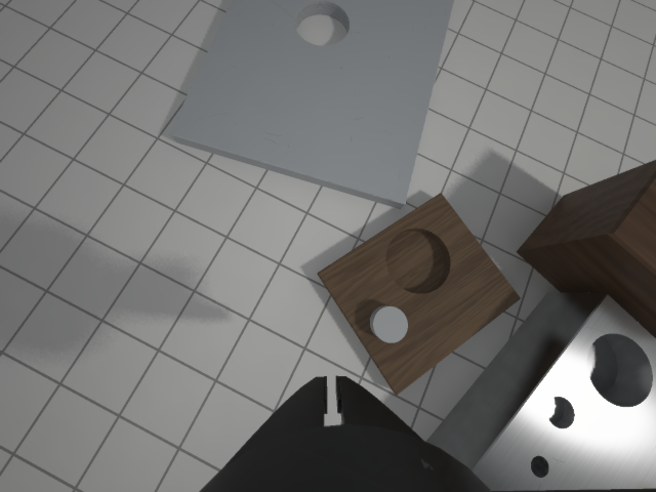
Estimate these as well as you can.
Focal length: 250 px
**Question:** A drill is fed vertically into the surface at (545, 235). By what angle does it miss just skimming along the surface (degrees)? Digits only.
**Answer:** 0

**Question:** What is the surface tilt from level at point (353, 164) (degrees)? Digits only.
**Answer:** 0

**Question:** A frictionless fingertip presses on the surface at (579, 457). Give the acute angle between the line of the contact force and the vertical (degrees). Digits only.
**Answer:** 0

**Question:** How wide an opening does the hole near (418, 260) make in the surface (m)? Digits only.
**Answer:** 0.04

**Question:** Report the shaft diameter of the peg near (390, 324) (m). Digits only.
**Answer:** 0.02

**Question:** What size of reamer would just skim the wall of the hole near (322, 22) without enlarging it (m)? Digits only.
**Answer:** 0.04

